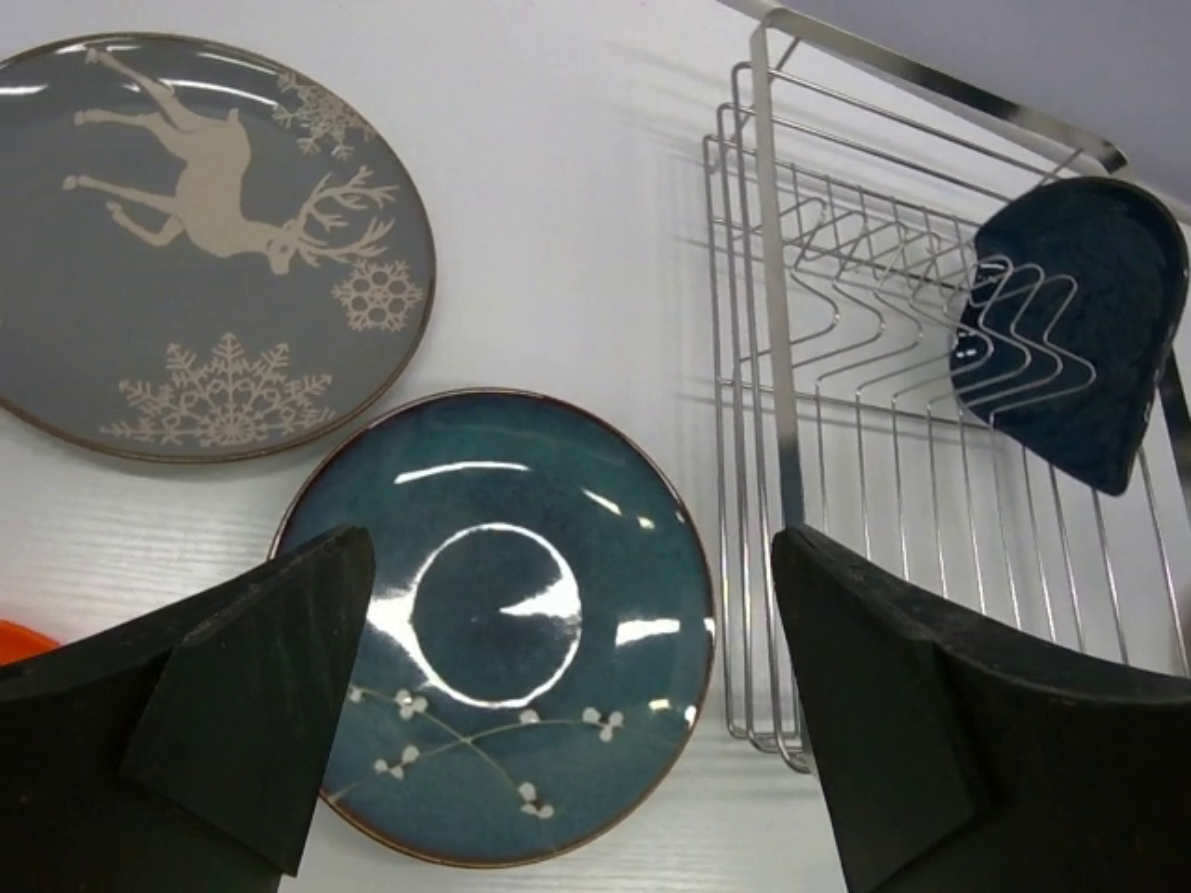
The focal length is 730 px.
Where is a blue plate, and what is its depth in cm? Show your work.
Pixel: (527, 693)
Opposite edges: (460, 393), (550, 857)
Span in pixels = √((550 − 460)² + (857 − 393)²) = 473 px
Physical span ≈ 21.2 cm
Distance = focal length × physical span ÷ span in pixels = 730 × 21.2 ÷ 473 = 32.7 cm
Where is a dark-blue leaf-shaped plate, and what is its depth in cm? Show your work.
Pixel: (1072, 311)
Opposite edges: (1025, 446), (1109, 180)
Span in pixels = √((1109 − 1025)² + (446 − 180)²) = 279 px
Physical span ≈ 16.8 cm
Distance = focal length × physical span ÷ span in pixels = 730 × 16.8 ÷ 279 = 44.0 cm
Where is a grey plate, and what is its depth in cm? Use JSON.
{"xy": [216, 246], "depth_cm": 34.1}
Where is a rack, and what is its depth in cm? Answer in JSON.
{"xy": [853, 177], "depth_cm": 54.5}
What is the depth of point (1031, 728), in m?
0.063
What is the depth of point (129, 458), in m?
0.294
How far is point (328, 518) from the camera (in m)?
0.316
